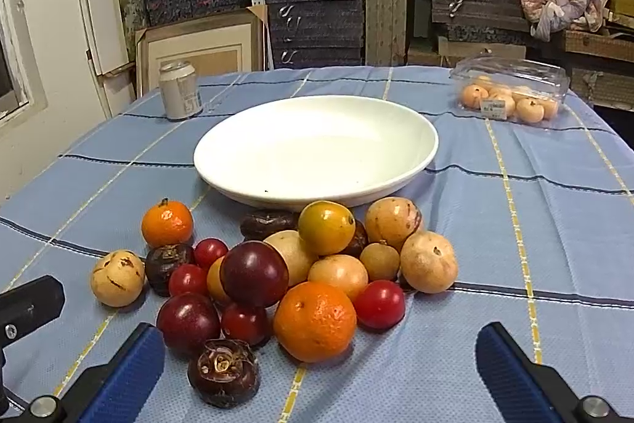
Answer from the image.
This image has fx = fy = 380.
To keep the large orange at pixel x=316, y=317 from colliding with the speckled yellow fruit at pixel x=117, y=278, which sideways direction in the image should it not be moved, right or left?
left

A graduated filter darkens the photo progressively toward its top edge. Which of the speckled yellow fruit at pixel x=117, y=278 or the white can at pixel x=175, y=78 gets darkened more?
the white can

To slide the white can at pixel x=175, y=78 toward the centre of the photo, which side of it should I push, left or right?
left

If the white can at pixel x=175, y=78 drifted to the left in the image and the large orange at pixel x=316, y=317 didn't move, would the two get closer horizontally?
no

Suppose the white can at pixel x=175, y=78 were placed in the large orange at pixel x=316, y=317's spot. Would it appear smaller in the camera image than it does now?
no

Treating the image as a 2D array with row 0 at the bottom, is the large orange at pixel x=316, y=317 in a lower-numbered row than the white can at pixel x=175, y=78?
yes

